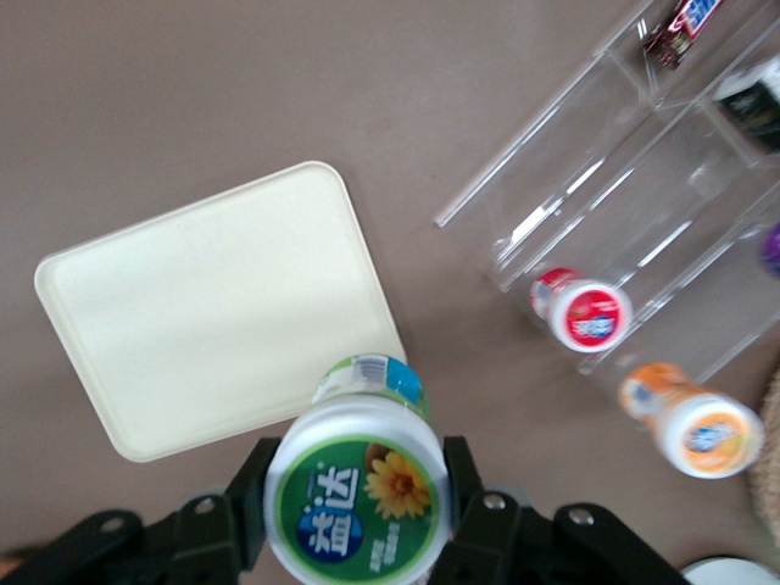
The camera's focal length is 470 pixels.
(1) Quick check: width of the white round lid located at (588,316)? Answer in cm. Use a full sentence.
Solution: For the white round lid located at (588,316), the width is 5.9 cm.
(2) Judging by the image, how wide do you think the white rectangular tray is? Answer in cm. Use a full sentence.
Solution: The estimated width of the white rectangular tray is 26.7 cm.
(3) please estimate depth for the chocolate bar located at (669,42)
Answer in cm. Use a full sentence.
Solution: The scene depth at the chocolate bar located at (669,42) is 42.6 cm.
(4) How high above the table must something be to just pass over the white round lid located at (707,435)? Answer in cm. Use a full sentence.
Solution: Measured up from the table, the highest point of the white round lid located at (707,435) is at 23.3 cm.
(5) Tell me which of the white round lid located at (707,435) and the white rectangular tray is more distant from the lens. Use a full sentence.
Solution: Of the two, the white round lid located at (707,435) and the white rectangular tray, the farther is the white rectangular tray.
